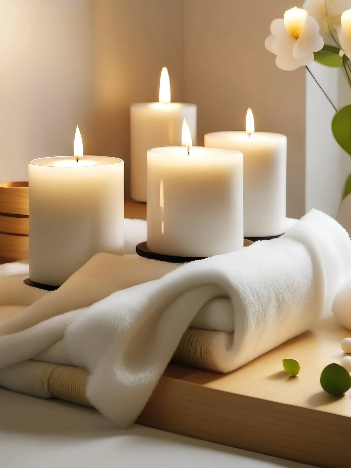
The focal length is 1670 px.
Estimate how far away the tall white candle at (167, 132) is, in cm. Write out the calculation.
Edge pixels: (164, 67), (136, 201)
Physical span ≈ 12.5 cm
Apparent span = √((164 - 136)² + (201 - 67)²) = 137 px
Distance from the camera = focal length · physical span / apparent span = 1670 · 12.5 / 137 = 152.4 cm
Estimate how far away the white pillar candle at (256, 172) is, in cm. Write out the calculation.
Edge pixels: (231, 131), (277, 236)
Physical span ≈ 9.5 cm
Apparent span = √((277 - 231)² + (236 - 131)²) = 115 px
Distance from the camera = focal length · physical span / apparent span = 1670 · 9.5 / 115 = 138.0 cm
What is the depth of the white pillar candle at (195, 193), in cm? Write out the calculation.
Edge pixels: (190, 143), (190, 257)
Physical span ≈ 8.7 cm
Apparent span = 257 - 143 = 114 px
Distance from the camera = focal length · physical span / apparent span = 1670 · 8.7 / 114 = 127.4 cm
